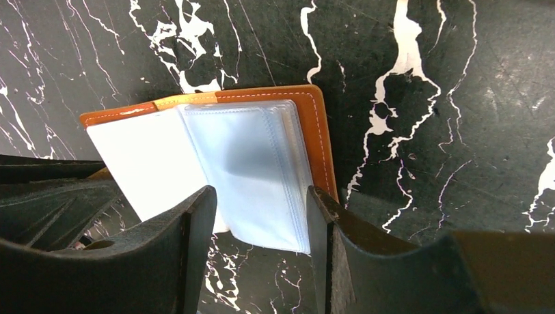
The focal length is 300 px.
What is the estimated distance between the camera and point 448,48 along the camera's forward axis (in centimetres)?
10.2

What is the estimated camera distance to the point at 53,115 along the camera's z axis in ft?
0.802

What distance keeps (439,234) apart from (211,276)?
0.711ft

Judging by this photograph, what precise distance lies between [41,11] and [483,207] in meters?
0.266

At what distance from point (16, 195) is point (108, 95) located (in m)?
0.080

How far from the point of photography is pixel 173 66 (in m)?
0.159

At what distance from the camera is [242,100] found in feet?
0.472

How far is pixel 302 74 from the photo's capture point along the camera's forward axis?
131 millimetres

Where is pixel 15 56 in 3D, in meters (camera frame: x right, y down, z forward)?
(-0.198, -0.076, 0.220)

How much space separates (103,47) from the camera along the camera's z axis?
174mm

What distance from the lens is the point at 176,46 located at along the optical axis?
15.1 centimetres

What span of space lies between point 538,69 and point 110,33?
19.7 cm

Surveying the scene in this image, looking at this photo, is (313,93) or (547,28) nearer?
(547,28)

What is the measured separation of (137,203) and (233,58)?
0.410 feet

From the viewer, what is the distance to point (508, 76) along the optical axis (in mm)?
99

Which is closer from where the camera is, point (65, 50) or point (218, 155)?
point (218, 155)

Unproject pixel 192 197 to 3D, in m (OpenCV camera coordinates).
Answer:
(-0.035, 0.017, 0.123)

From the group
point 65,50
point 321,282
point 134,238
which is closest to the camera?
point 134,238

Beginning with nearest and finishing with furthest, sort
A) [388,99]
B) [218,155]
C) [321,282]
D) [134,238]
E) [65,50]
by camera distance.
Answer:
1. [134,238]
2. [321,282]
3. [388,99]
4. [218,155]
5. [65,50]

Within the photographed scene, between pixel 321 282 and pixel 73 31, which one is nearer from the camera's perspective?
pixel 321 282

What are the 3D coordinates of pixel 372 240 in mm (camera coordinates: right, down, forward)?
(25, 22, 77)

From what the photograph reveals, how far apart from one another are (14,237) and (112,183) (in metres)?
0.057

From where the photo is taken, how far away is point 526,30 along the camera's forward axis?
9.1 cm
